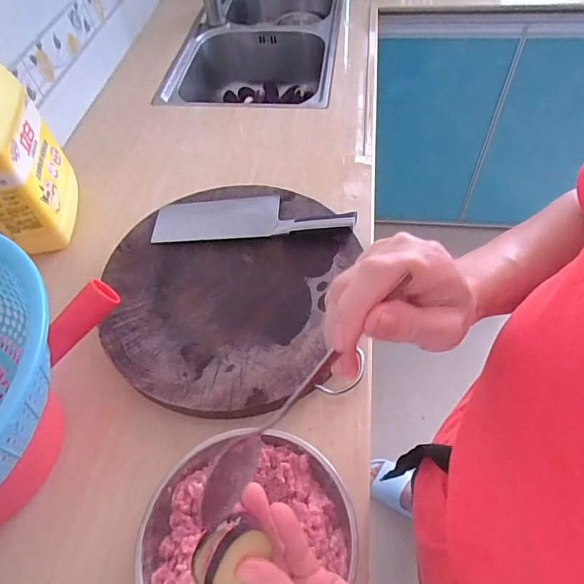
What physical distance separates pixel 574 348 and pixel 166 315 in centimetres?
45.6

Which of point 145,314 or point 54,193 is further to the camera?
point 54,193

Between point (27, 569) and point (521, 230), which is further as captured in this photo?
point (27, 569)

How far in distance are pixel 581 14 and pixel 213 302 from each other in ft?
3.721

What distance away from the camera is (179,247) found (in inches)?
24.39

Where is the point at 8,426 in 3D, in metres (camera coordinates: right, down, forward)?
(-0.222, 0.105, 0.341)

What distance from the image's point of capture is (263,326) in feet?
1.753

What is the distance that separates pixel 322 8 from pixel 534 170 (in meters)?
0.871

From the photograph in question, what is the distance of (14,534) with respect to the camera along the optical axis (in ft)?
1.506

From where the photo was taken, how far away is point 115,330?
544 mm

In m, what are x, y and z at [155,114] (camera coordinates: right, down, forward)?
(-0.281, -0.365, 0.891)

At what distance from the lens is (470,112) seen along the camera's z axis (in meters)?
1.264

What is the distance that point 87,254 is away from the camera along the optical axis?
69.7cm

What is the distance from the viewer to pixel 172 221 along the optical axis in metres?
0.629

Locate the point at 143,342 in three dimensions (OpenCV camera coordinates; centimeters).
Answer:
(-18.2, 6.2, 53.3)

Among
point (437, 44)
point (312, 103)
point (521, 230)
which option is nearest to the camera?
point (521, 230)

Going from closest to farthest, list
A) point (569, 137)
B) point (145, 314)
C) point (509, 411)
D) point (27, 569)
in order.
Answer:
point (509, 411)
point (27, 569)
point (145, 314)
point (569, 137)

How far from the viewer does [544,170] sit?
1445 mm

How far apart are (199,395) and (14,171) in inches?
14.72

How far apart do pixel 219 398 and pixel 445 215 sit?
134.2 cm

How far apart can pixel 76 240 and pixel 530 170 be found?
142.1 centimetres

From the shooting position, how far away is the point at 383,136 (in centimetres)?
128.2

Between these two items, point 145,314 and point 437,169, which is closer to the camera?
point 145,314
